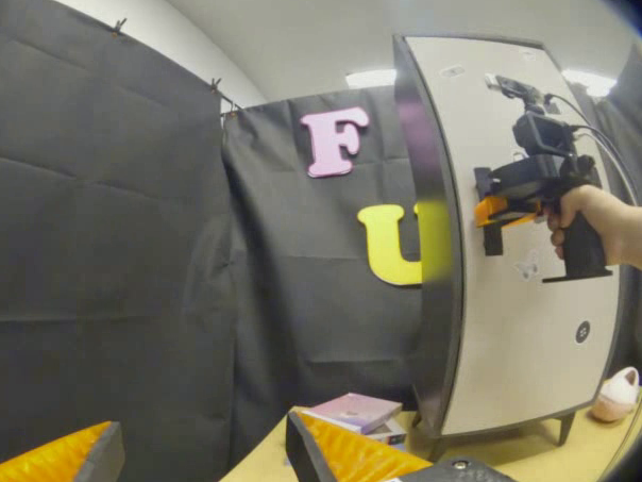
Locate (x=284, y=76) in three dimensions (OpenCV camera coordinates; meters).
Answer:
(-0.231, -1.858, 3.062)

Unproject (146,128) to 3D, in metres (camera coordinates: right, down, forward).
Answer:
(-0.554, -0.440, 0.968)

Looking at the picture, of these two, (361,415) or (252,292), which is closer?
(361,415)

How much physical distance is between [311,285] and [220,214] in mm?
482

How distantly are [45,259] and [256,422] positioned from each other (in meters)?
0.96

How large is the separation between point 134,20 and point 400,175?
1767mm

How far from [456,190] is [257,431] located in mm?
1094

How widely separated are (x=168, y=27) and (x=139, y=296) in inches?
82.64

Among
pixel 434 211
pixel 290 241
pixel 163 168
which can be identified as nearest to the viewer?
pixel 434 211

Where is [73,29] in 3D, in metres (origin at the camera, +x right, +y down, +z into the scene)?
(-0.691, -0.806, 0.674)

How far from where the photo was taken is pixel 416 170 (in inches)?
30.37

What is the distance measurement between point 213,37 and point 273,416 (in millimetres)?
3098

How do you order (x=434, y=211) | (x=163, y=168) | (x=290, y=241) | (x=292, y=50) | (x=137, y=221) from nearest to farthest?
(x=434, y=211), (x=137, y=221), (x=163, y=168), (x=290, y=241), (x=292, y=50)

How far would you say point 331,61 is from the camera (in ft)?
9.41

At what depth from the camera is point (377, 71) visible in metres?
3.03

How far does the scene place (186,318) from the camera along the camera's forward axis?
99.4 cm

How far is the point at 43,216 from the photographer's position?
0.58 meters

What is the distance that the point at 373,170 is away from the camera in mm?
1255

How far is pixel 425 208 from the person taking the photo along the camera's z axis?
28.40 inches

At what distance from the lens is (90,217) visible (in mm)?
716

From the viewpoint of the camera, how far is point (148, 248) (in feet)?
2.94

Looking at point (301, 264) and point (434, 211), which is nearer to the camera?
point (434, 211)
